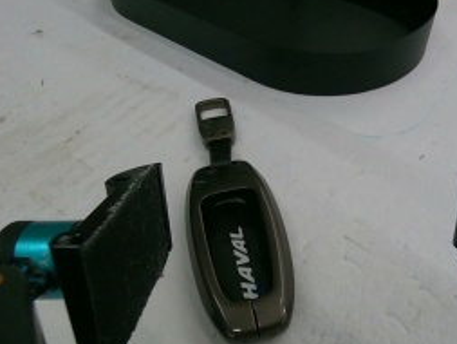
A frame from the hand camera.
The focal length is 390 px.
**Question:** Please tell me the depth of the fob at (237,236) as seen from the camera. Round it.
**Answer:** 16 cm

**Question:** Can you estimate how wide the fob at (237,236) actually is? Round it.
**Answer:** 4 cm

